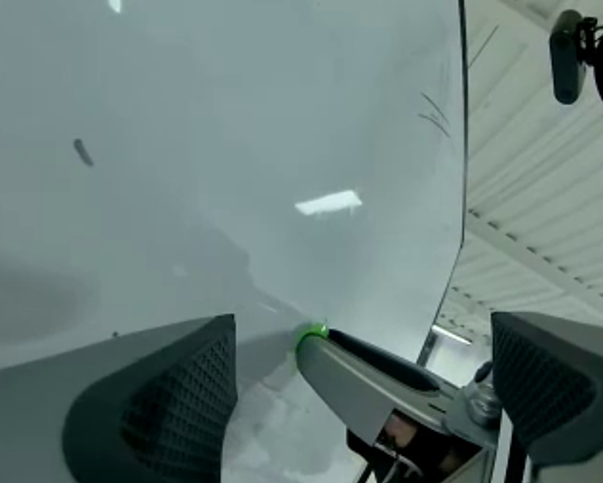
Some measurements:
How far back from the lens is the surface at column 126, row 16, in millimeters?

71

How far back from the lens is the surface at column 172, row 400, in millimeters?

61

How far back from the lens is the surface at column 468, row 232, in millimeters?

2498

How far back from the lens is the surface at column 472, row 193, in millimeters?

2230

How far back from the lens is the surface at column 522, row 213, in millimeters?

2044

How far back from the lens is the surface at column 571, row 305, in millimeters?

2474

